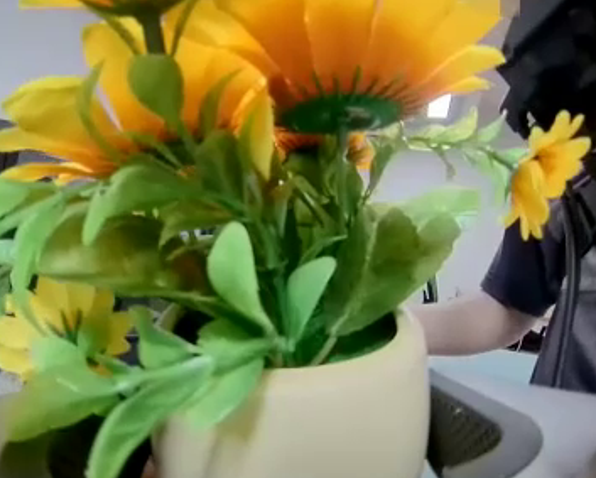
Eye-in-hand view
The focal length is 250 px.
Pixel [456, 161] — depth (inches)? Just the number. 112.0
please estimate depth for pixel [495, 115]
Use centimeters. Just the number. 260.8
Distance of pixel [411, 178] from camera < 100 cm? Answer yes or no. no
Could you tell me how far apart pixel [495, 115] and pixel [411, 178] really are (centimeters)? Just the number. 146.4
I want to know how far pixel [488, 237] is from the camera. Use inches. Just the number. 106.2
